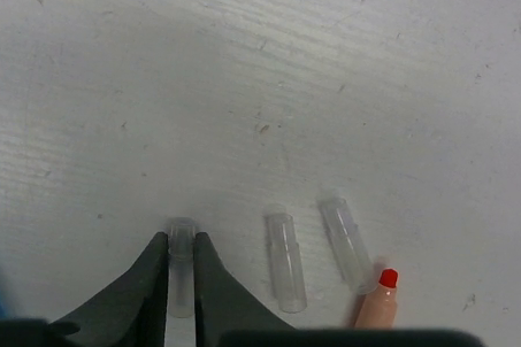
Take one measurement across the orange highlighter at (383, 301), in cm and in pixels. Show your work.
Physical size ≈ 1.0 cm
Edge pixels: (367, 295), (396, 307)
Apparent size = √((396 - 367)² + (307 - 295)²) = 31 px
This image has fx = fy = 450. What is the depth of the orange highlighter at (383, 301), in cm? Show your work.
Depth = focal length · physical size / apparent size = 450 · 1.0 / 31 = 14.5 cm
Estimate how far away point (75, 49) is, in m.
0.14
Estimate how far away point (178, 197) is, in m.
0.15
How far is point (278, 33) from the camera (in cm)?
13.5
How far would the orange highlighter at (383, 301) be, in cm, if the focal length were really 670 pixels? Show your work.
Depth = focal length · physical size / apparent size = 670 · 1.0 / 31 = 21.6 cm
